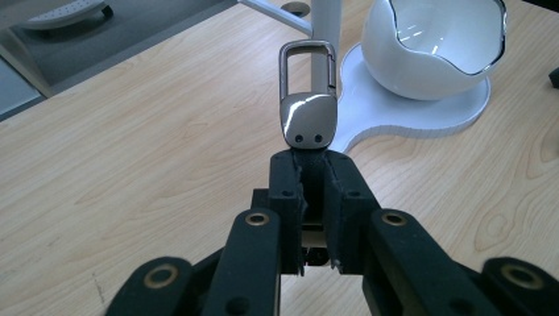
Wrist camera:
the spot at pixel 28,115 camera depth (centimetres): 36
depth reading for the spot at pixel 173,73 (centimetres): 39
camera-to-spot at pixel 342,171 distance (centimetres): 9
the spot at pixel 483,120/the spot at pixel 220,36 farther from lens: spot at pixel 220,36
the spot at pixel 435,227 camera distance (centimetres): 25
